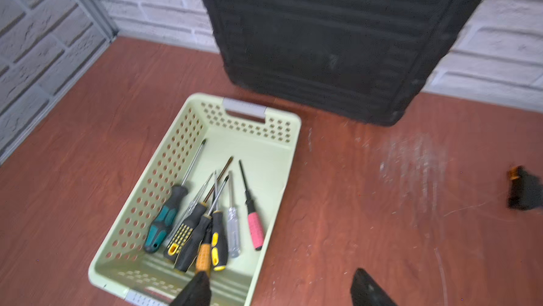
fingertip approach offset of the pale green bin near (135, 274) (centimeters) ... 13.9
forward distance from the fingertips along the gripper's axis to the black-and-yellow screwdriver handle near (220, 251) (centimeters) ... 16.8
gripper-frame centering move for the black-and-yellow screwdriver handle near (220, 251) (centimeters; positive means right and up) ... (-10.3, -16.7)
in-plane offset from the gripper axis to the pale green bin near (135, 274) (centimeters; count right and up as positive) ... (-22.2, -17.9)
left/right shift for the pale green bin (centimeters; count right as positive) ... -22.2
